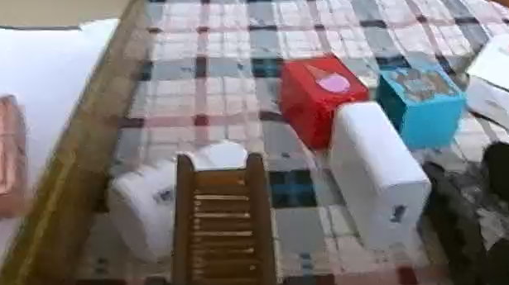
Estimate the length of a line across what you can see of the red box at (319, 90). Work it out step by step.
True size ≈ 4.2 cm
Edge pixels: (289, 123), (344, 64)
Size in the image = √((344 - 289)² + (123 - 64)²) = 81 px
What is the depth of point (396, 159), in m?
0.191
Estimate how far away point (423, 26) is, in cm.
34.2
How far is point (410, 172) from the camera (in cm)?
18.5
